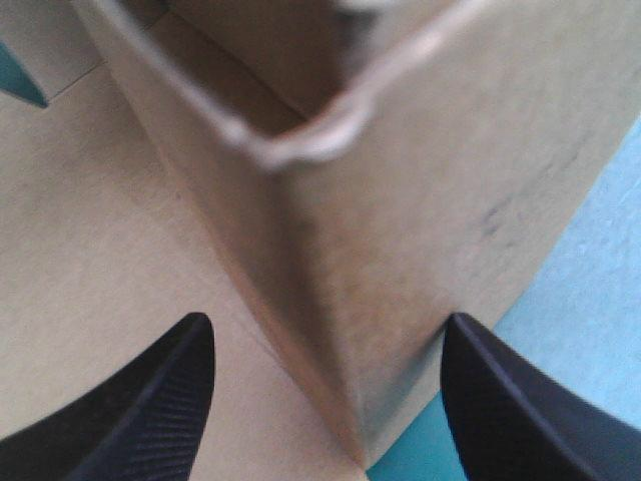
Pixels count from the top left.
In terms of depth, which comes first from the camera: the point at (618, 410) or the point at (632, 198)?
the point at (618, 410)
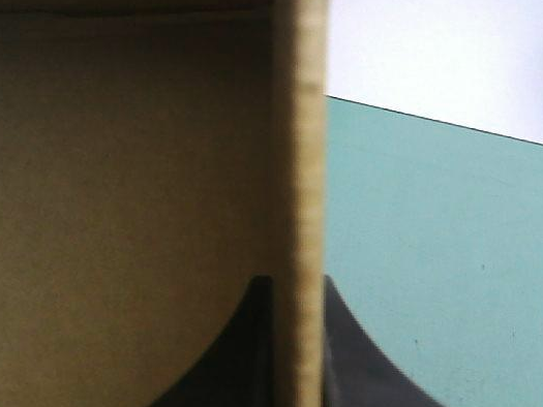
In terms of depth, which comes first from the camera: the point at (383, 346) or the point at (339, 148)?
the point at (383, 346)
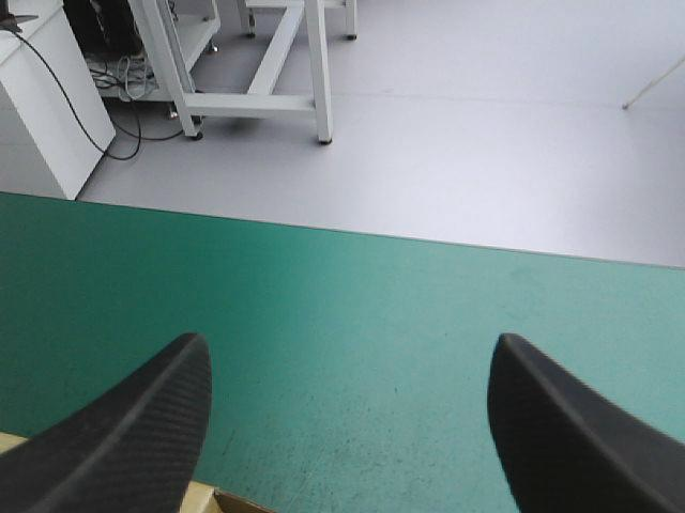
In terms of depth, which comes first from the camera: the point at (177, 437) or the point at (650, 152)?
the point at (177, 437)
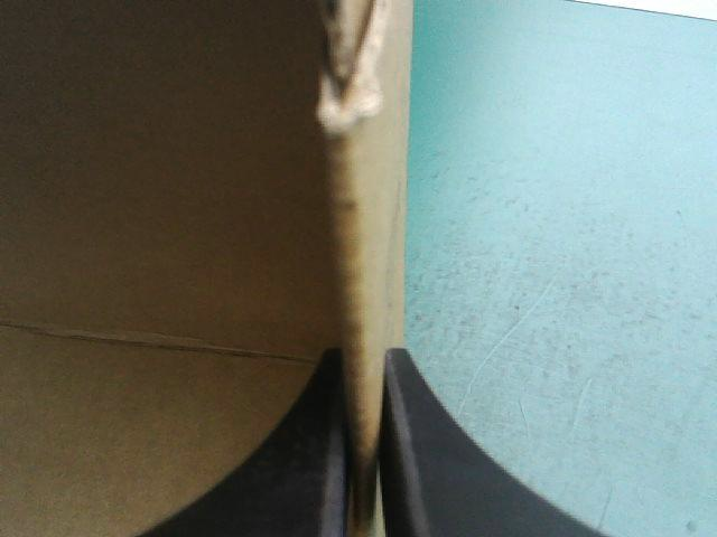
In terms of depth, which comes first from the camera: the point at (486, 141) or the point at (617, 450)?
the point at (617, 450)
